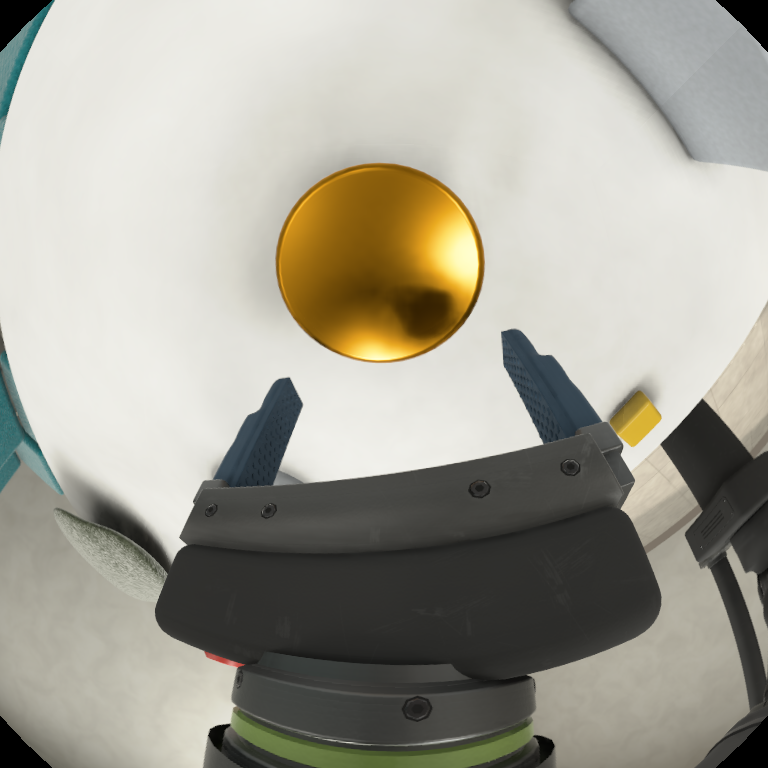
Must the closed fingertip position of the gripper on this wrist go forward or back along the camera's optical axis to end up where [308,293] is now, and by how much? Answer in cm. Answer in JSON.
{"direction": "back", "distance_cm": 3.9}

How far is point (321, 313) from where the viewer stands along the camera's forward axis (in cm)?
12.0

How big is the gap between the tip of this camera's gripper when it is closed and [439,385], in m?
0.097

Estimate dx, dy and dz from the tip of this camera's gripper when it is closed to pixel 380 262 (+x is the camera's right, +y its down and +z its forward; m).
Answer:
(-0.007, -0.038, -0.046)

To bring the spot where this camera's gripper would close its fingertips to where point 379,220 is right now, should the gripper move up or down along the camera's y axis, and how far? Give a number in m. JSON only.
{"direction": "up", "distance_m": 0.052}

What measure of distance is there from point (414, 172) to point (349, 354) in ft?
0.257

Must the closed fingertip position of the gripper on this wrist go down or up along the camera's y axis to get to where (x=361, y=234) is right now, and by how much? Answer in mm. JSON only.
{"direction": "up", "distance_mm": 47}

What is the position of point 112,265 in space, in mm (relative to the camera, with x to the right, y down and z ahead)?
(-246, -107, 184)

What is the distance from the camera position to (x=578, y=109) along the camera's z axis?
0.377 ft

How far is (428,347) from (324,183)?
0.255ft

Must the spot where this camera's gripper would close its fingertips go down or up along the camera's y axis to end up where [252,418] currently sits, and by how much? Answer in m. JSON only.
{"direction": "down", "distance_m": 0.023}

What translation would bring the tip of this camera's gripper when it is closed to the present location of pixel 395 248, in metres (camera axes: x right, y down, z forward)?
(-0.001, -0.043, -0.050)

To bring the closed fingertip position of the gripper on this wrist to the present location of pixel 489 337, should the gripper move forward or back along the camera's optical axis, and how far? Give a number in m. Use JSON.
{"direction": "forward", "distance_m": 0.063}

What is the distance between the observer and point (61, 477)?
448 mm

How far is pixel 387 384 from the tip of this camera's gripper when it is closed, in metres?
0.091

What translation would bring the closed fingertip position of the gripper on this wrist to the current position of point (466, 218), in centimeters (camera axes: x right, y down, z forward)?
(2.4, -5.3, -5.7)

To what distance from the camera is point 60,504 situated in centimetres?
176.5

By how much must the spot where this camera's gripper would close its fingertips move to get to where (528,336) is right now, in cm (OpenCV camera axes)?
(10.5, -2.9, 6.0)

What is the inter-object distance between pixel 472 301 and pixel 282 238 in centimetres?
7.8

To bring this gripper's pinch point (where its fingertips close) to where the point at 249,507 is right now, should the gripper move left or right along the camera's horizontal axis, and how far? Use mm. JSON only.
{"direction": "left", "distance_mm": 41}
